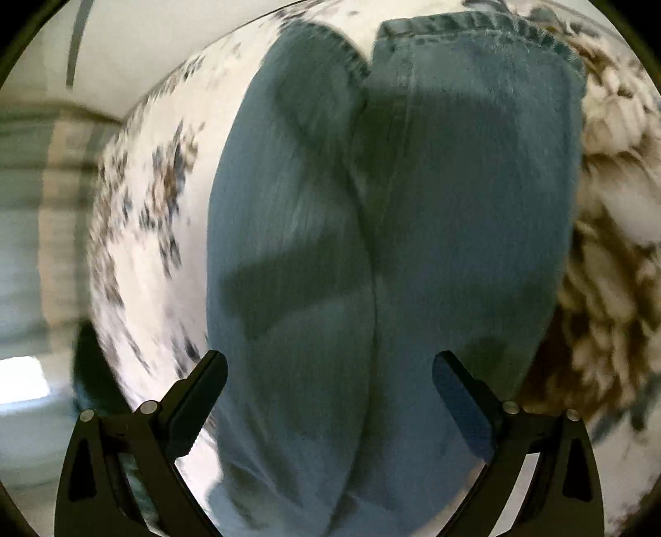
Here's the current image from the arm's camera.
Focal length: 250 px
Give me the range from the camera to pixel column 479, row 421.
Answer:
It's roughly 0.061 metres from the lens.
